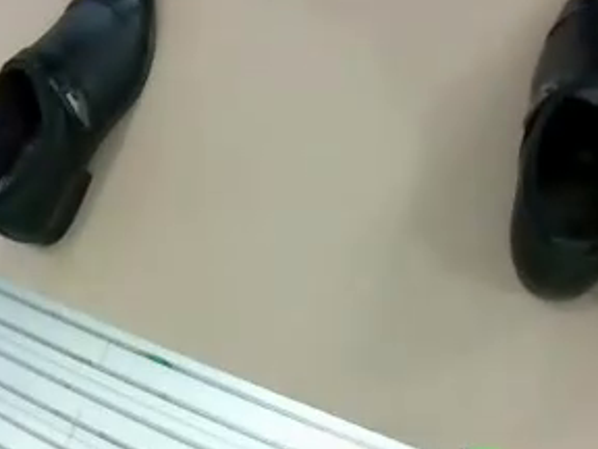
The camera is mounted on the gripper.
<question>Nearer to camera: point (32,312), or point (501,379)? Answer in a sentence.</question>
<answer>Measured from the camera, the closer of point (32,312) and point (501,379) is point (501,379).</answer>
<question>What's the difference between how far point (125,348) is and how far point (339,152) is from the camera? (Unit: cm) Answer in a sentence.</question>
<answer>With point (339,152) set to zero depth, point (125,348) sits at 14.3cm.</answer>
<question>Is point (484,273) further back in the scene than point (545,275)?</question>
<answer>Yes.</answer>
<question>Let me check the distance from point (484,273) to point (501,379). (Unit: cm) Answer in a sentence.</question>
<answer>The straight-line distance between point (484,273) and point (501,379) is 7.6cm.</answer>
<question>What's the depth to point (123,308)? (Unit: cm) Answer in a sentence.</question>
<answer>In this image, the depth of point (123,308) is roughly 58.1cm.</answer>
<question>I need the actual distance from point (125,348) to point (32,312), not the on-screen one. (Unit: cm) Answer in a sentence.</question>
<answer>Going straight from point (125,348) to point (32,312) covers 11.9cm.</answer>
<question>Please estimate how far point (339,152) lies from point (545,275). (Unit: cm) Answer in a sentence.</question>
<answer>A straight line from point (339,152) to point (545,275) would be 19.2cm long.</answer>
